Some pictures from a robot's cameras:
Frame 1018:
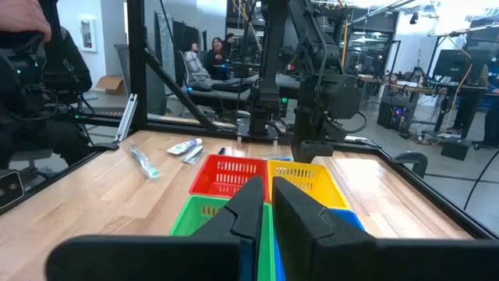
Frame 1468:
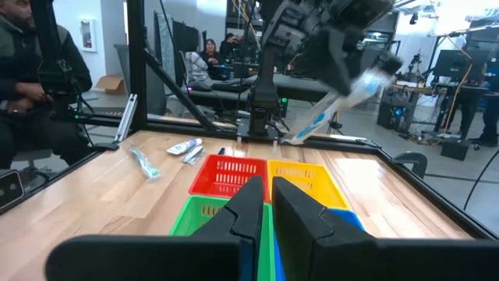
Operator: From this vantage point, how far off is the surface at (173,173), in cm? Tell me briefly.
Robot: Looks like 52.3 cm.
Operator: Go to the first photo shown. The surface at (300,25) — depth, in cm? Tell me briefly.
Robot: Depth: 52.8 cm.
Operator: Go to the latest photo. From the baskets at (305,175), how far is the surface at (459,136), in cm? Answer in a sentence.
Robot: The distance is about 433.6 cm.
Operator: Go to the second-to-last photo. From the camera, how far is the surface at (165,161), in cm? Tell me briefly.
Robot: Estimated at 57.1 cm.
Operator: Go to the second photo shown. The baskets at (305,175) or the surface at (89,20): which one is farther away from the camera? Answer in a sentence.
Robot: It's the surface at (89,20).
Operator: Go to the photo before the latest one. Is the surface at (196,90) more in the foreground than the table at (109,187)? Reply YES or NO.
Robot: NO
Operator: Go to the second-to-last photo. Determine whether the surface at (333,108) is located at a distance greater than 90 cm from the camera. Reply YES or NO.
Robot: NO
